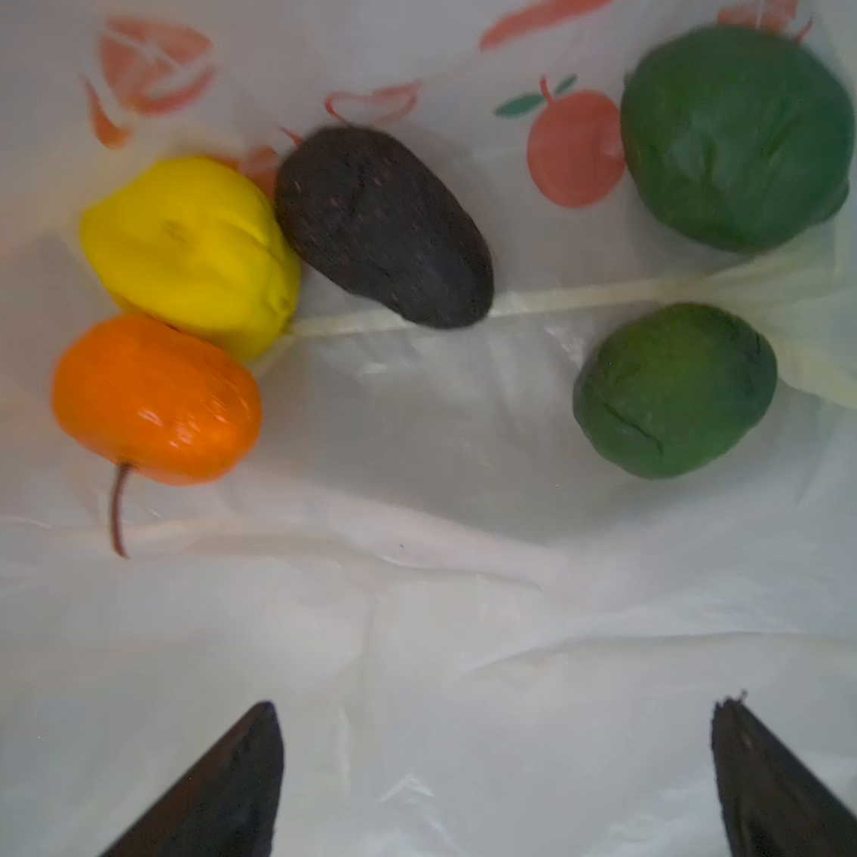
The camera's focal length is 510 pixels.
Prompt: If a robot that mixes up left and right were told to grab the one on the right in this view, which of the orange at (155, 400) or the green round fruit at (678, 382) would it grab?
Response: the orange

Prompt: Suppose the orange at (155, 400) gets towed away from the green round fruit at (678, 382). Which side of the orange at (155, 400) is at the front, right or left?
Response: left

